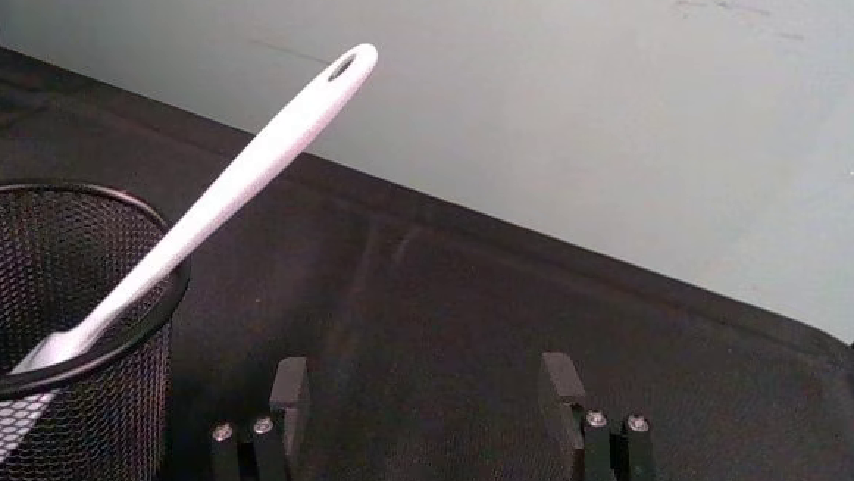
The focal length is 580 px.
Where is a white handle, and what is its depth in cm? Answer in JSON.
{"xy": [321, 100], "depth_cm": 15.8}
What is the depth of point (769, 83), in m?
0.604
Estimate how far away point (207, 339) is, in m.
0.286
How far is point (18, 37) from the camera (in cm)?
85.4
